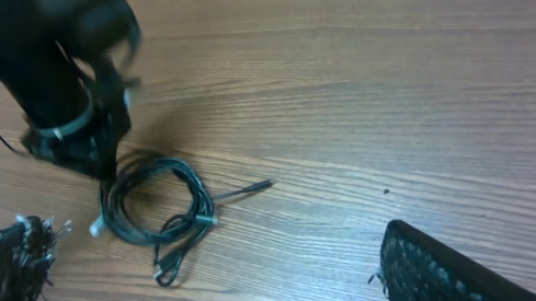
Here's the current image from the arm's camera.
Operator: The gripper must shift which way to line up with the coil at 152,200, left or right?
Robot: left
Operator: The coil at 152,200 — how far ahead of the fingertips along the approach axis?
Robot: ~12.7 in
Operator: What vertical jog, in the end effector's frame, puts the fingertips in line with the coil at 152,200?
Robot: down: 9.9 in
